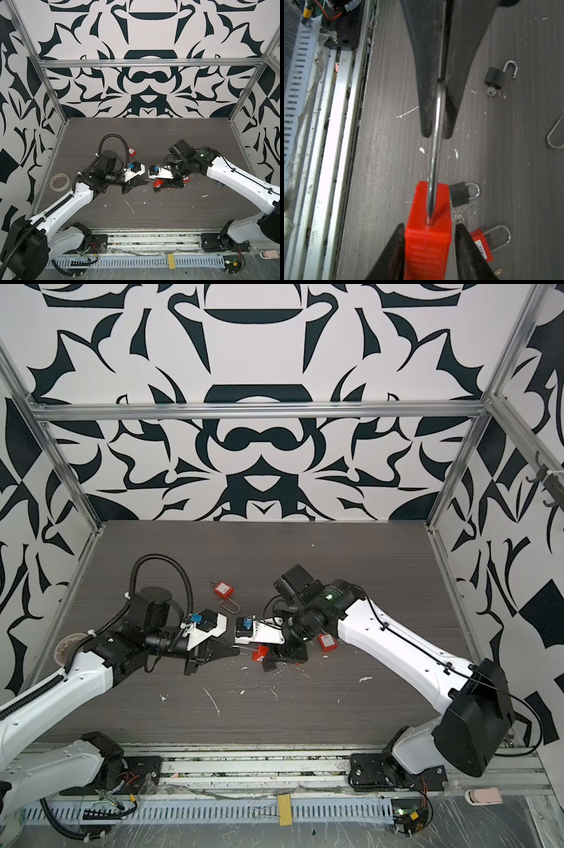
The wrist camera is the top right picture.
Query: Which direction, up or down in its own view, must the hand go to point right at the open black padlock at (495, 75)? Answer in a sentence.
Result: It's up.
Query: Going 56 cm along the direction the fingers point: short of the open black padlock at (495, 75) still? Reply YES or NO.
Result: NO
Query: Is the open black padlock at (495, 75) found on the right side of the jaws from the camera's view? Reply YES or NO.
Result: YES
